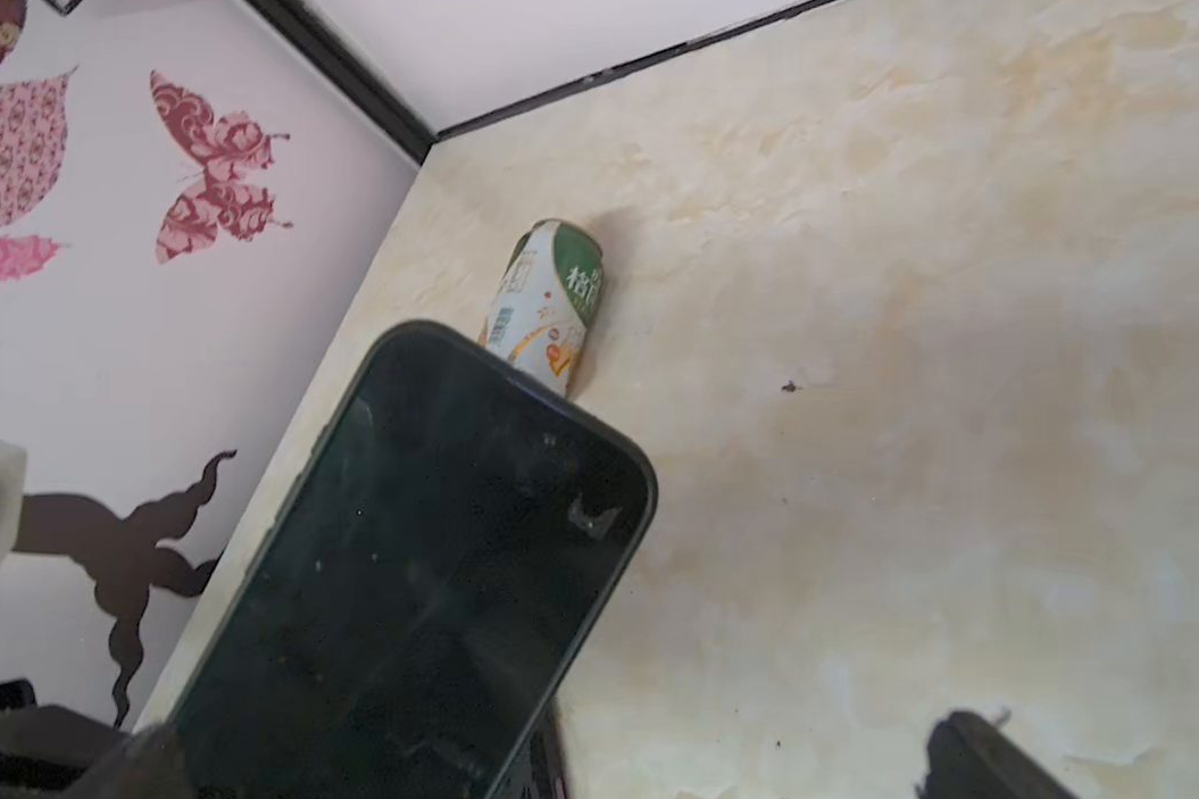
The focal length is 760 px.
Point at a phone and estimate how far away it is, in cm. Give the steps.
Position in the image: (444, 554)
Edge pixels: (238, 595), (518, 752)
Apparent size = √((518 − 238)² + (752 − 595)²) = 321 px
True size ≈ 7.2 cm
Distance from the camera = focal length × true size / apparent size = 760 × 7.2 / 321 = 17.0 cm
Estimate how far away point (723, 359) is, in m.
0.438
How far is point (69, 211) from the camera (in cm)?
70.5
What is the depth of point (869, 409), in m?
0.363
